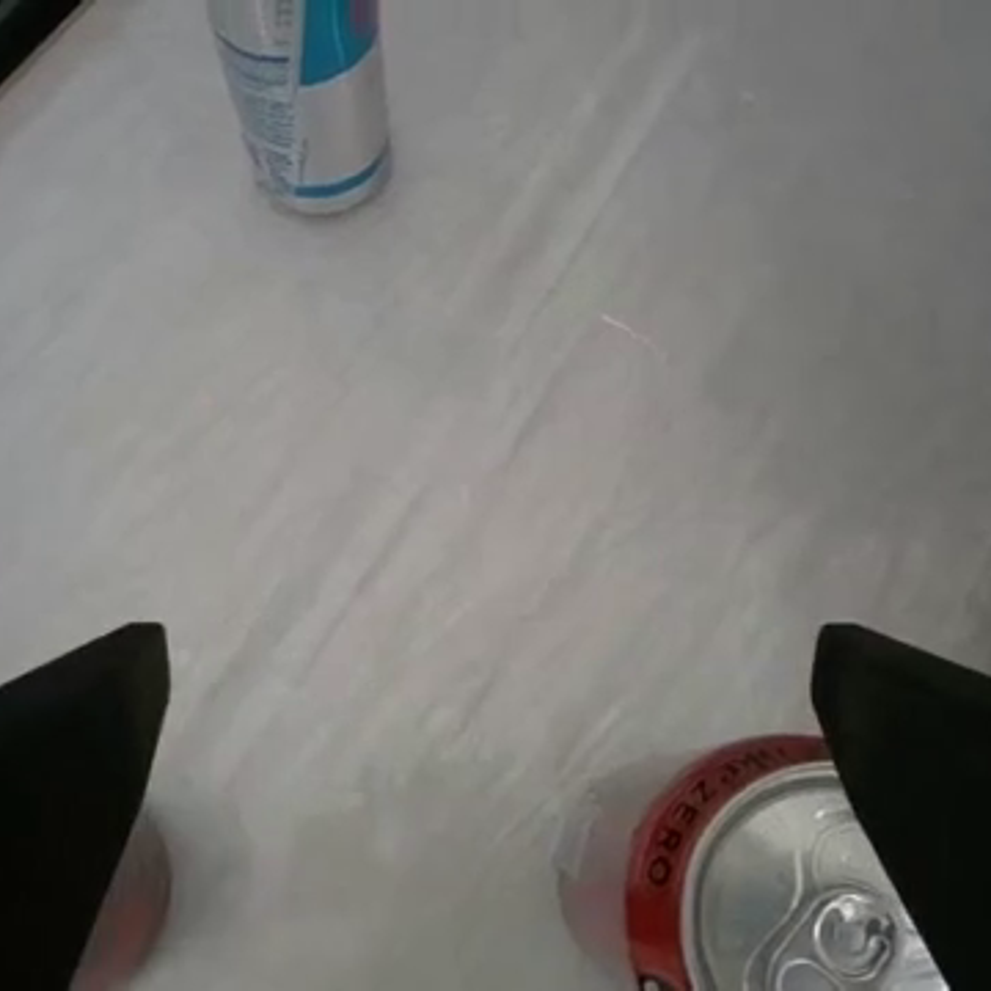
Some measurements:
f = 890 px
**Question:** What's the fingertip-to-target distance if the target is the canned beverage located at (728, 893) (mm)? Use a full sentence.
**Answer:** The distance from the fingertips to the canned beverage located at (728, 893) is 72 millimeters.

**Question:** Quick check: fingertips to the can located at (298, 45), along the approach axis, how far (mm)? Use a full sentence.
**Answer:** Only counting the approach direction, the can located at (298, 45) is forward of the fingertip plane by 189 millimeters.

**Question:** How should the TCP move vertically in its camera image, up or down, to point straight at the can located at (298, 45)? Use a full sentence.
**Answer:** Seen from the hand camera, aiming at the can located at (298, 45) calls for a shift up.

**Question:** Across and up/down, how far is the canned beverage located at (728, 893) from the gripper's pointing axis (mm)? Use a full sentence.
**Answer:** To center the canned beverage located at (728, 893) on the tool axis, the gripper moves 43 millimeters to the right and 54 millimeters down.

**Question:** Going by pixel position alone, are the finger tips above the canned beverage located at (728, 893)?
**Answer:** Yes.

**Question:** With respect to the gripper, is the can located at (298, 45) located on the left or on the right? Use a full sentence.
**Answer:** The side of the gripper that the can located at (298, 45) is on is the left.

